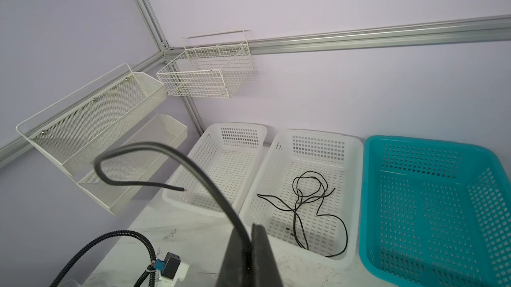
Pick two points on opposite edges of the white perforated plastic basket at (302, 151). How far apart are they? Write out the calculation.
Physical size ≈ 26.4 cm
Opposite edges: (255, 176), (359, 206)
Size in the image = √((359 − 255)² + (206 − 176)²) = 108 px
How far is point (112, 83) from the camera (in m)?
0.658
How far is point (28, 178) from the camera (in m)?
0.521
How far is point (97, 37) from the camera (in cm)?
62.3
